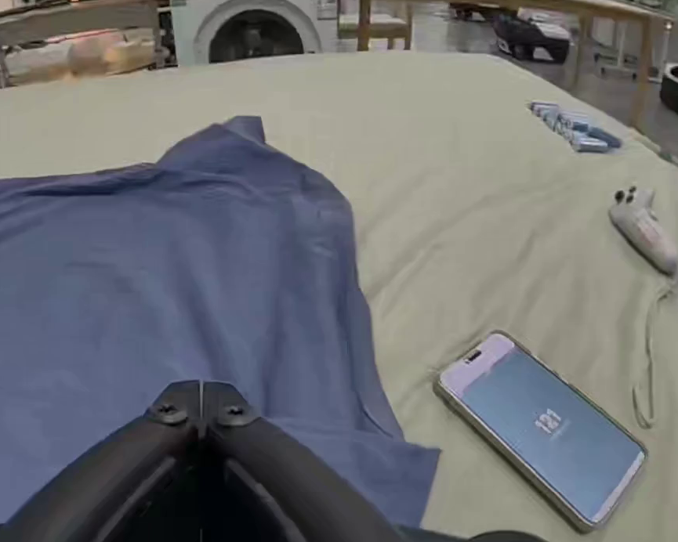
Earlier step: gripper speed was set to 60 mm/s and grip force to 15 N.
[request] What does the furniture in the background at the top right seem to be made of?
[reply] It seems to be made of wood.
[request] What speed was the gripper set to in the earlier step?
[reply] The gripper speed was set to 60 mm/s.
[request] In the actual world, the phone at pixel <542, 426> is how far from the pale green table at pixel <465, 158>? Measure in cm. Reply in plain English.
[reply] Close to 39.4cm.
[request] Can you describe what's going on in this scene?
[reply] A dark two-fingered gripper is held over a blue piece of fabric spread on a surface covered with a pale, wrinkled cloth. A phone, a light-coloured handheld device with a cord and a small group of blue and white items lie to the right. Behind them are a white machine with a round dark opening and some wooden furniture.
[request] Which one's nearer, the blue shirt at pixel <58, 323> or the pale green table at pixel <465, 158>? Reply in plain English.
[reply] I'd say the blue shirt.
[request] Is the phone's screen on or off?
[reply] It's on.
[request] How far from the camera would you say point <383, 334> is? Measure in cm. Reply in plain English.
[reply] Approximately 33.8cm.
